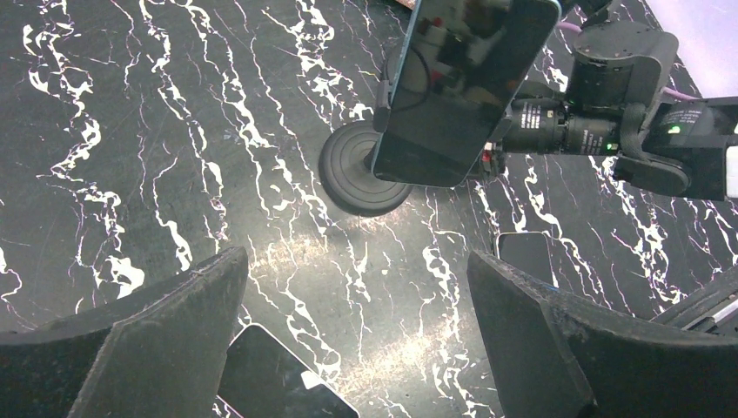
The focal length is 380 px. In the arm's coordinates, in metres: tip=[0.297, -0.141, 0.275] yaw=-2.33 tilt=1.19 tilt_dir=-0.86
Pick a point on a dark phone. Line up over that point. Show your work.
Dark phone: pixel (521, 247)
Spot straight below the gripper: (296, 300)
Offset right in the picture ≈ 0.267 m
Offset up in the picture ≈ 0.069 m
Picture right, in the arm's axes = (cos(yaw), sin(yaw)) = (cos(-2.33), sin(-2.33)) = (-0.688, -0.725)
Picture up, in the arm's axes = (-sin(yaw), cos(yaw)) = (0.725, -0.688)
Move = offset right × picture right + offset up × picture up = 0.267 × (-0.688, -0.725) + 0.069 × (0.725, -0.688) = (-0.134, -0.241) m
New position = tip + move = (0.297, -0.141) + (-0.134, -0.241) = (0.163, -0.382) m
Distance to move = √((-0.134)² + (-0.241)²) = 0.276 m
Already lined up (within 0.02 m)? 0.276 ≥ 0.02, so no
